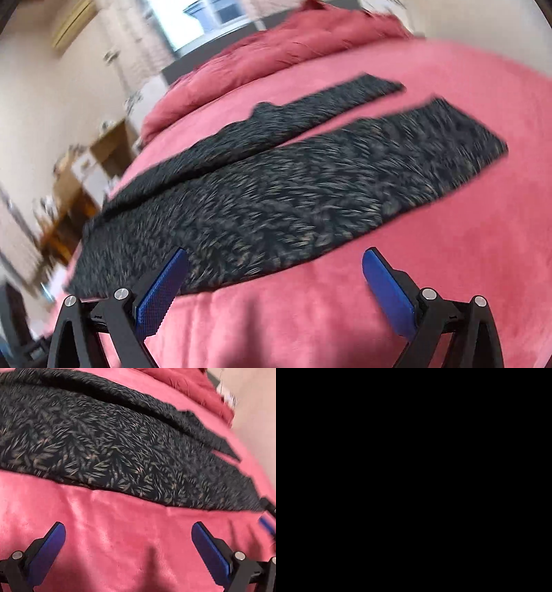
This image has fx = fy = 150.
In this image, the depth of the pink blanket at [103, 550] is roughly 143 millimeters.
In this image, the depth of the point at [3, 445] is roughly 132 millimeters.
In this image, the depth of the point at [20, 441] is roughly 147 millimeters.
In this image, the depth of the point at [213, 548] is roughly 81 millimeters.
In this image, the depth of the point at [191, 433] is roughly 388 millimeters.
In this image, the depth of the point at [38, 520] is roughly 127 millimeters.
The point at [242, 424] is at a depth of 1900 millimeters.
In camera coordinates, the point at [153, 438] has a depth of 289 millimeters.
